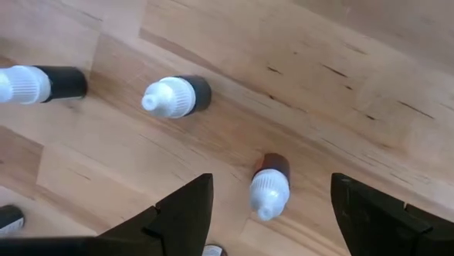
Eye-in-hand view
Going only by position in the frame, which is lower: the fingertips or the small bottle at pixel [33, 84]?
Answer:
the fingertips
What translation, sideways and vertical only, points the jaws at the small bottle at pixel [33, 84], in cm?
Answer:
left: 11.1 centimetres, then up: 4.0 centimetres
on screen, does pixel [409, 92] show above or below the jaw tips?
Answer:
above
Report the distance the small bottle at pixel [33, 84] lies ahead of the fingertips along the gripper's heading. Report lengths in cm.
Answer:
approx. 2.0 centimetres
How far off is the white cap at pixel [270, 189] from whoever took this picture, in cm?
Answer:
approx. 10.4 centimetres
